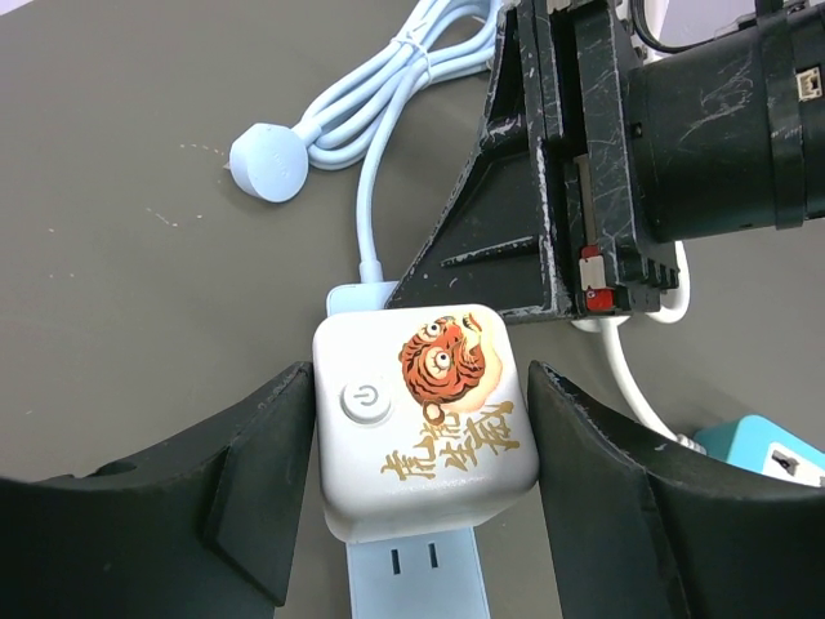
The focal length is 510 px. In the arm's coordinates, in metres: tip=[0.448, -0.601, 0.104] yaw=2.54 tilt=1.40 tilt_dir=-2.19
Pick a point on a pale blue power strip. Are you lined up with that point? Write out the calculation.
Pale blue power strip: pixel (422, 577)
Spot straight below the gripper: (422, 375)
Gap right in the picture ≈ 0.006 m
Gap up in the picture ≈ -0.052 m
Picture right, in the arm's axes = (cos(yaw), sin(yaw)) = (cos(2.54), sin(2.54)) = (-0.824, 0.566)
Picture up, in the arm's axes = (-sin(yaw), cos(yaw)) = (-0.566, -0.824)
Move = gap right * picture right + gap up * picture up = 0.006 * (-0.824, 0.566) + (-0.052) * (-0.566, -0.824) = (0.024, 0.046) m
New position = tip + move = (0.448, -0.601) + (0.024, 0.046) = (0.472, -0.555) m
Length of the move = sqrt(0.024^2 + 0.046^2) = 0.052 m
Lined up (within 0.02 m)? 0.052 >= 0.02, so no
